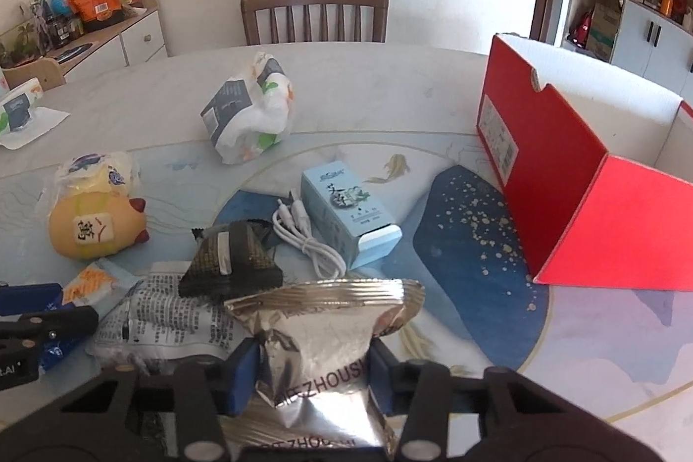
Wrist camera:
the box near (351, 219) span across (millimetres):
41
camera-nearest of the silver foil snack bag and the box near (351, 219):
silver foil snack bag
